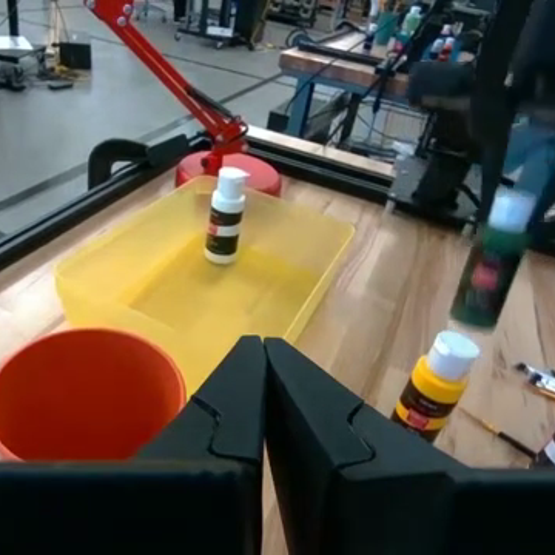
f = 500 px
Which direction of camera yaw, right or left, would take the red cup farther from the middle of the image?
(A) left (B) right
Answer: B
If a tracker's offset is estimated x minus true x (rightward positive), and it put the estimate on the red cup when the truth was the white-capped bottle at (230, 191), is the offset negative or positive?
(A) positive (B) negative
Answer: B
If the white-capped bottle at (230, 191) gets picked up only if it is not closer to the camera than the red cup, does the white-capped bottle at (230, 191) get picked up?
(A) yes (B) no
Answer: A
Dragging the yellow tray at (141, 285) to the left in the image: toward the centre or away from the centre?
(A) away from the centre (B) toward the centre
Answer: A
If the gripper ignored the item closer to the image's top edge, which of the white-capped bottle at (230, 191) or the red cup would it pick?
(A) the white-capped bottle (B) the red cup
Answer: B
A time-of-flight sensor at the camera times light round trips. Which gives the longer round trip: the white-capped bottle at (230, 191) or the red cup?
(A) the red cup (B) the white-capped bottle
Answer: B
